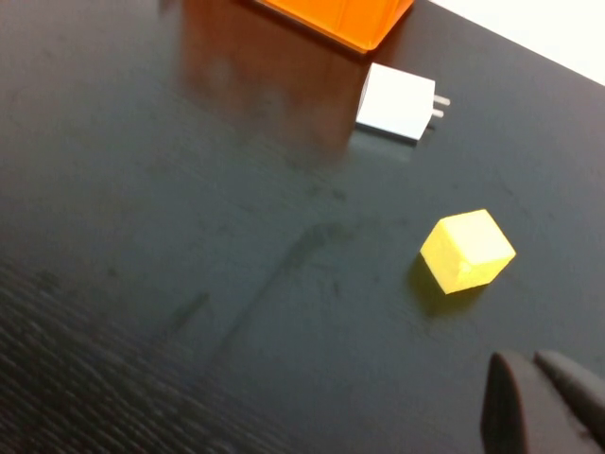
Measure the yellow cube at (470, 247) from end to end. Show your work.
True size: about 5.0 cm
Edges: (432, 273), (499, 228)
Apparent size = sqrt((499 - 432)^2 + (273 - 228)^2) = 81 px
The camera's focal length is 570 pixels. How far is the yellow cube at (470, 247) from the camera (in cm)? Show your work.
Distance from the camera = focal length * true size / apparent size = 570 * 5.0 / 81 = 35.2 cm
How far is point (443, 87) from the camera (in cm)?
50.8
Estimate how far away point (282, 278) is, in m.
0.351
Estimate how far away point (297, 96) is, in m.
0.456
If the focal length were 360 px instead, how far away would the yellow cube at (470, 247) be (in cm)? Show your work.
Distance from the camera = focal length * true size / apparent size = 360 * 5.0 / 81 = 22.2 cm
